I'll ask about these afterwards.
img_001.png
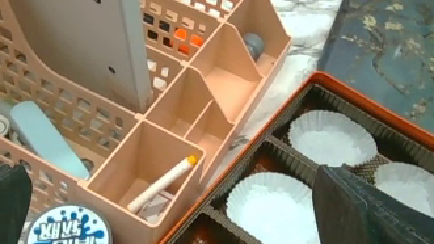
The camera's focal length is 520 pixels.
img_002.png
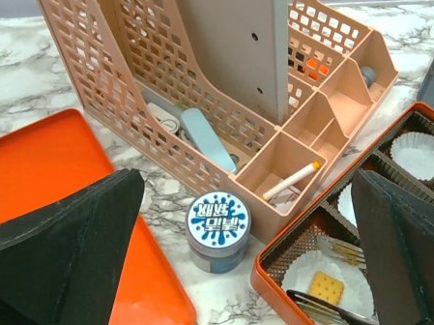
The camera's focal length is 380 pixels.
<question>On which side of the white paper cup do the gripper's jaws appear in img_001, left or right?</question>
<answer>left</answer>
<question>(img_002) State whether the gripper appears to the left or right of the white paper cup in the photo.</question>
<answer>left</answer>
